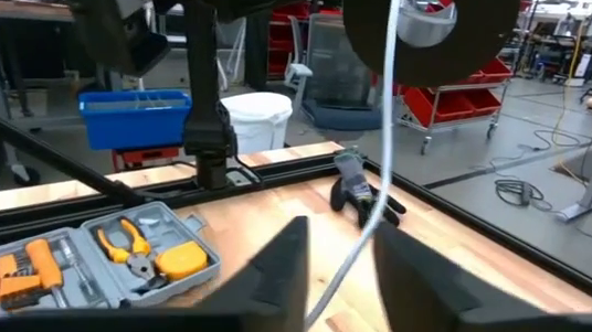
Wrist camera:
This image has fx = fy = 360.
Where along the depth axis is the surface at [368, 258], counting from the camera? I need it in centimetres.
53 centimetres.
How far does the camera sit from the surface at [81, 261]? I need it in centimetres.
Somewhere near 46 centimetres.
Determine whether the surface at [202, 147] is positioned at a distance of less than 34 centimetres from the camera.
No
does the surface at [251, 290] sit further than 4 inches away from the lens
No
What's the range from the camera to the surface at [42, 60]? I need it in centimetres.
That's 282 centimetres.
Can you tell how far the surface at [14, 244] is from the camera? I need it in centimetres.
I'd estimate 48 centimetres.
